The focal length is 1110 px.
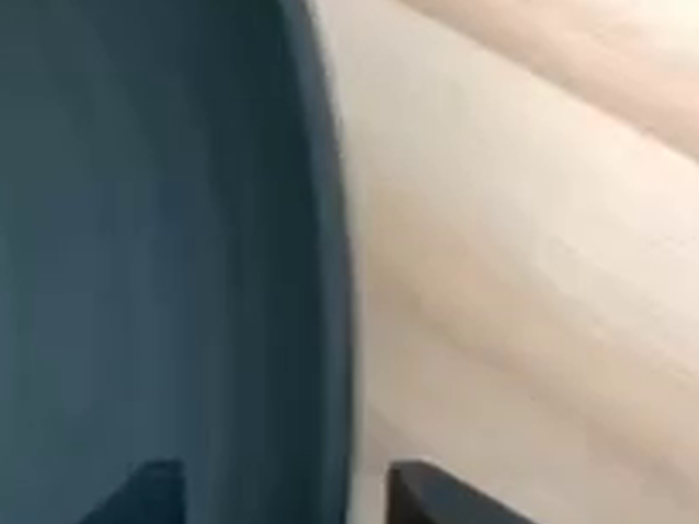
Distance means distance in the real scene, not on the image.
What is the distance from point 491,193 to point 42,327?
0.208ft

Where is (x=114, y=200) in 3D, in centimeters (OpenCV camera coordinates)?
(-3.2, -0.8, 14.8)

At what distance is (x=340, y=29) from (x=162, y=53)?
0.029 meters

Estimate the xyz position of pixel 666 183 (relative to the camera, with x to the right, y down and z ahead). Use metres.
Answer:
(0.041, -0.010, 0.153)

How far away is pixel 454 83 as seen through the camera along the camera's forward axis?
0.160 metres

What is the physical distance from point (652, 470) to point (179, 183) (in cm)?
7.1

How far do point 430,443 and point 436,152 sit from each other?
40 millimetres

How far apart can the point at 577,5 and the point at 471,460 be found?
0.065 metres

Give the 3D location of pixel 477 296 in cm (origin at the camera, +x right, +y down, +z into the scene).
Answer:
(1.6, 0.5, 15.2)

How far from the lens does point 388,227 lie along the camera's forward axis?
0.156m

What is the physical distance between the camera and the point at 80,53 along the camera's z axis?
0.151 m

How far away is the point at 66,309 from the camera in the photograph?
14.6 cm

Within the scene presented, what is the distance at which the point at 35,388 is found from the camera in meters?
0.144

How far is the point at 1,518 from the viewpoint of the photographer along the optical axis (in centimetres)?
14.0

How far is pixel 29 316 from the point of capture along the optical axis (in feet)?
0.479

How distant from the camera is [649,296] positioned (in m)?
0.149

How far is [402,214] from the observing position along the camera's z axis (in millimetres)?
157
